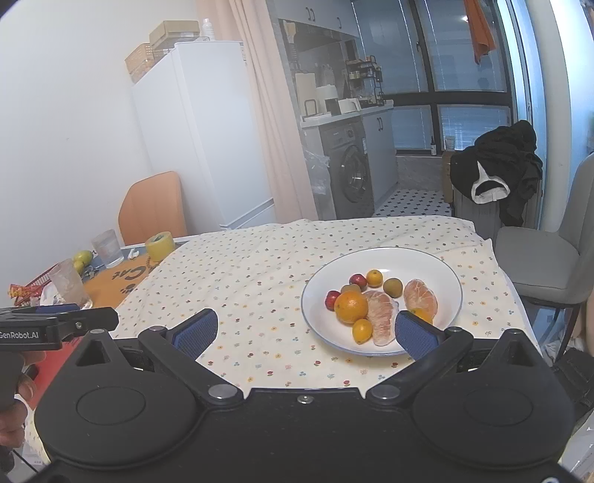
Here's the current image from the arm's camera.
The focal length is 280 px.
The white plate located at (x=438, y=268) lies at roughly 0.351 metres from the camera.
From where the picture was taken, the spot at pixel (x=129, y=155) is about 1.219 metres away.
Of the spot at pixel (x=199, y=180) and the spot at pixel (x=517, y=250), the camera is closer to the spot at pixel (x=517, y=250).
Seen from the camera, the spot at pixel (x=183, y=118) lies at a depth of 0.997 metres.
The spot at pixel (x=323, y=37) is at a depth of 1.762 metres.
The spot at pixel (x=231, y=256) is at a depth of 0.589 metres.
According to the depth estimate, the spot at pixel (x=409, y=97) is 2.332 metres from the camera.
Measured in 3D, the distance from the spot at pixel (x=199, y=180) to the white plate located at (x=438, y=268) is 1.063 metres.
